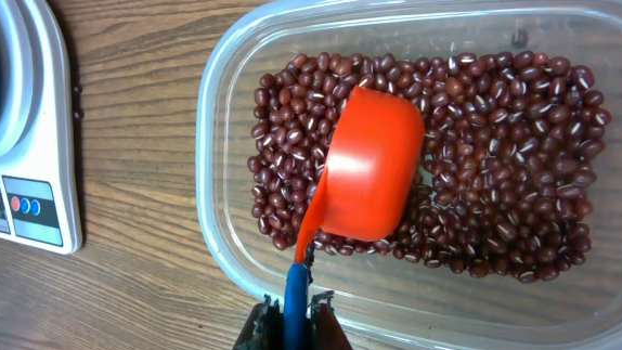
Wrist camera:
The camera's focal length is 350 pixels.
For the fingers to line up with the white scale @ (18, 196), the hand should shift 9.5 inches to the left.
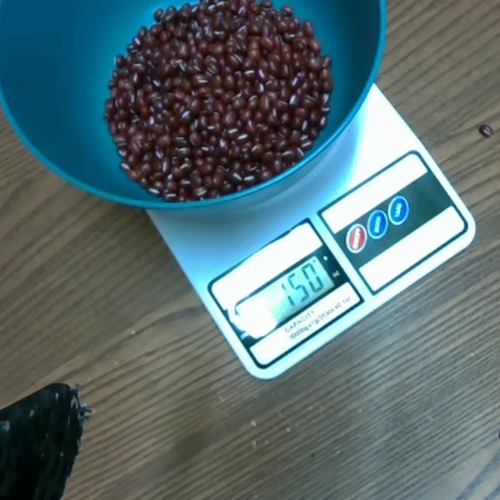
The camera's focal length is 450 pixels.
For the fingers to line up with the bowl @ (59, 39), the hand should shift 4.6 inches to the left.
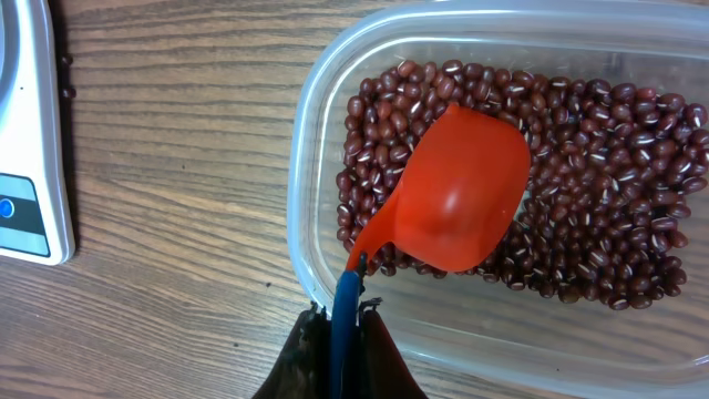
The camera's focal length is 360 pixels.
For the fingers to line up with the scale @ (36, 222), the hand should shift 8.0 inches to the left.
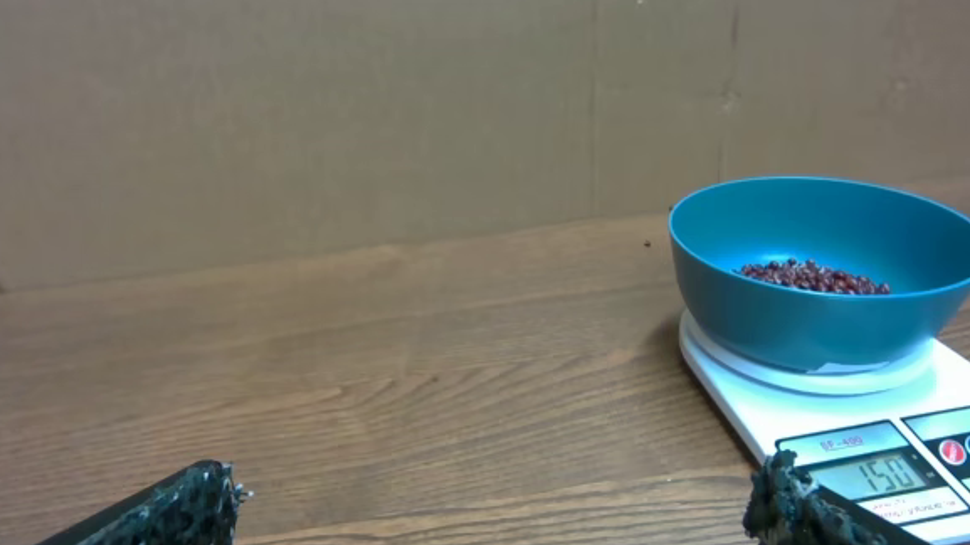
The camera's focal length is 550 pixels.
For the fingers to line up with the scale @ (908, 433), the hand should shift 8.5 inches to the right.
